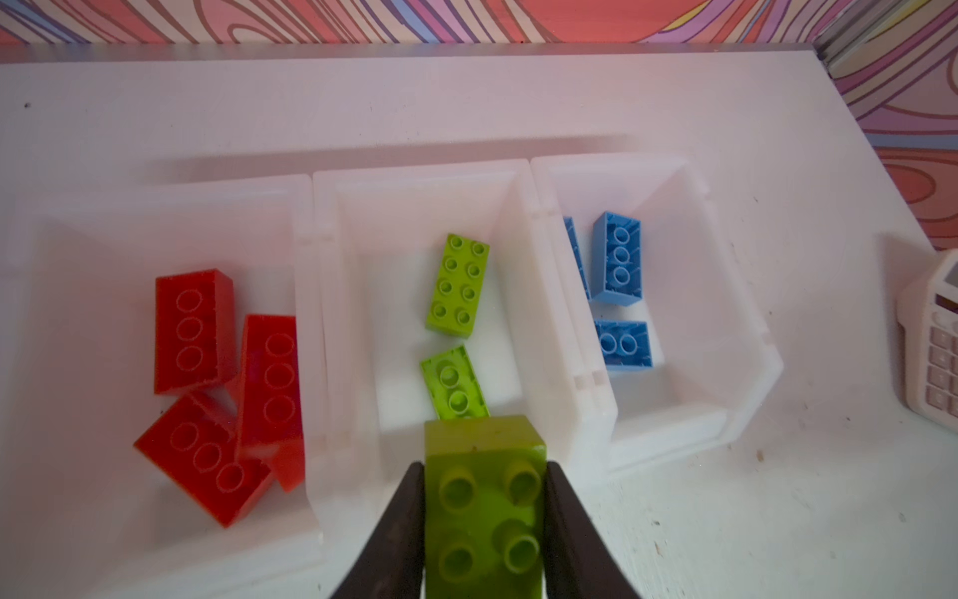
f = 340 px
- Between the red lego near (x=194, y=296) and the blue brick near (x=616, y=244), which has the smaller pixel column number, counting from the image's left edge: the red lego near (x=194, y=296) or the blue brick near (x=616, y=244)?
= the red lego
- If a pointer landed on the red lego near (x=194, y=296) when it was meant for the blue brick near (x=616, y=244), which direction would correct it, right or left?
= right
